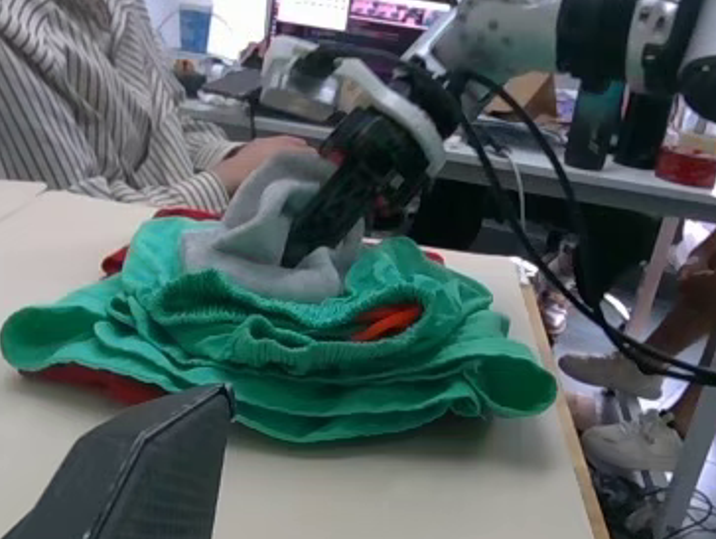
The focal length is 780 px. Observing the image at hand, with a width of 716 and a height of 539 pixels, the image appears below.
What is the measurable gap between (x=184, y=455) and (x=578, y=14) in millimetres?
407

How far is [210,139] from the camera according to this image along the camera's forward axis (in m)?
1.071

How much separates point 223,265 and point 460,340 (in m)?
0.143

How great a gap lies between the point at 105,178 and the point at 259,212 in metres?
0.521

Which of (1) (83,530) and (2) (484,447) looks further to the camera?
(2) (484,447)

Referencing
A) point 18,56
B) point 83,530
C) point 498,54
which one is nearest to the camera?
point 83,530

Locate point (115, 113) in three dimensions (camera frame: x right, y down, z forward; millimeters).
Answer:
(-278, -178, 931)

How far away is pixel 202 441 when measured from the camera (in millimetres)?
89

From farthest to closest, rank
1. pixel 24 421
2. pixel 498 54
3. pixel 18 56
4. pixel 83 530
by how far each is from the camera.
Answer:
pixel 18 56
pixel 498 54
pixel 24 421
pixel 83 530

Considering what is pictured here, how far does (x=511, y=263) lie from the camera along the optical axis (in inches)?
25.60

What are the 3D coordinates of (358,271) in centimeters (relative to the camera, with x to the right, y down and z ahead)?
(0.1, 0.2, 48.3)

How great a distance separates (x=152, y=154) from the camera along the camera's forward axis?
0.955m

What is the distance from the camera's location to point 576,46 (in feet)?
1.433

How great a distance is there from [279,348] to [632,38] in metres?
0.248

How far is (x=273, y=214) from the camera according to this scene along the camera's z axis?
454 millimetres

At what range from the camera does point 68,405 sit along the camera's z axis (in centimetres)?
36.1

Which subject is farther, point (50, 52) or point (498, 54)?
point (50, 52)

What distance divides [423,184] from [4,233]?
1.015 ft

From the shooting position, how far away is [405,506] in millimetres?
318

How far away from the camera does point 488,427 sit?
387 mm

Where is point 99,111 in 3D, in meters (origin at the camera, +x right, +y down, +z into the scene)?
(-0.295, -0.179, 0.929)

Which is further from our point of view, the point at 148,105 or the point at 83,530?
the point at 148,105

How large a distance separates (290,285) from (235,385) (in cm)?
8.4
